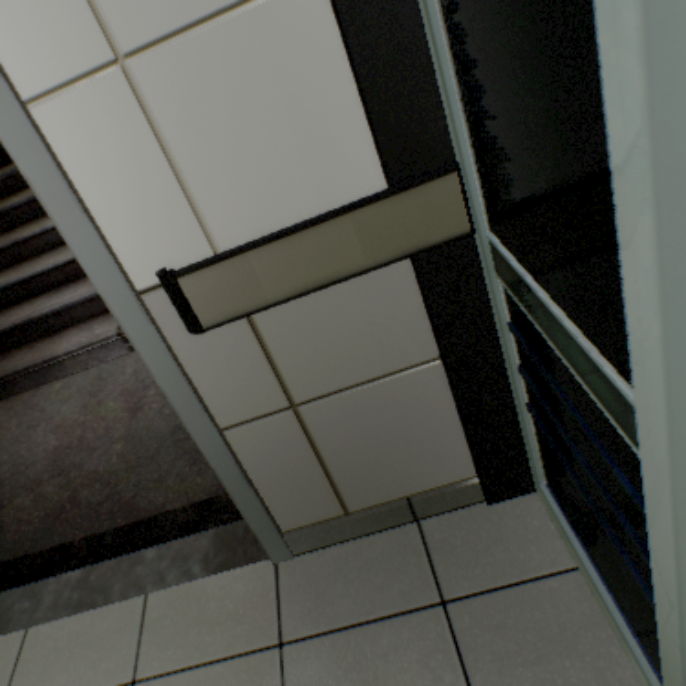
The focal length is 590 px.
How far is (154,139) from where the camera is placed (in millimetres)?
1204

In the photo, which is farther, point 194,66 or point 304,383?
point 304,383

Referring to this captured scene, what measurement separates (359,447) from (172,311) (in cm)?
72

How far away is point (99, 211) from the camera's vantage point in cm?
127

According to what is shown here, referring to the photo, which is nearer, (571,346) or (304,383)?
(571,346)

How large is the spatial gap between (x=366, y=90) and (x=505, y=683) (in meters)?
1.46

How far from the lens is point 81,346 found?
3.38 meters

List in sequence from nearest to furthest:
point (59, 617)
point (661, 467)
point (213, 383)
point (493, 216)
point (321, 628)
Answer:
point (661, 467) < point (493, 216) < point (213, 383) < point (321, 628) < point (59, 617)

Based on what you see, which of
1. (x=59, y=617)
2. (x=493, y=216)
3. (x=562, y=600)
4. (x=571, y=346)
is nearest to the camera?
(x=571, y=346)

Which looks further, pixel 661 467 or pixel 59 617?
pixel 59 617

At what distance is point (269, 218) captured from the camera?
1.35 metres

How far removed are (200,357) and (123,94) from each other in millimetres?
694

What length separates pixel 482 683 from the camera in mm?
1609

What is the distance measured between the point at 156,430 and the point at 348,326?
1622mm

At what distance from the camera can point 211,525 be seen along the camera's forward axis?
2.25 meters

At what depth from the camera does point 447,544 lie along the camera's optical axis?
6.33 ft

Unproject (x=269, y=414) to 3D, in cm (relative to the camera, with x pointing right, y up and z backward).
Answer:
(-22, -20, -169)

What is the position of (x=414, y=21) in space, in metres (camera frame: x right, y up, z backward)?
(0.13, 0.63, -1.14)

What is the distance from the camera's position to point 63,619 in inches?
82.9

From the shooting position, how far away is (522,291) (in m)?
1.28

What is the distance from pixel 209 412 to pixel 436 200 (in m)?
0.84

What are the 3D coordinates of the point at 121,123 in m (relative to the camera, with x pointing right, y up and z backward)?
(-0.48, 0.47, -1.17)

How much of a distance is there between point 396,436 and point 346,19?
1.15 meters
